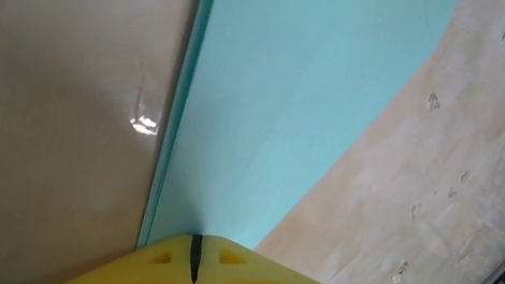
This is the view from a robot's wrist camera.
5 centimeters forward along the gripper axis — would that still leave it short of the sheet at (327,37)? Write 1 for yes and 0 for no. 0
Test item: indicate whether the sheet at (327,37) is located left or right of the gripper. right
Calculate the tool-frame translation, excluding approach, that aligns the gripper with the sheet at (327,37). 3.0 centimeters right, 4.4 centimeters up
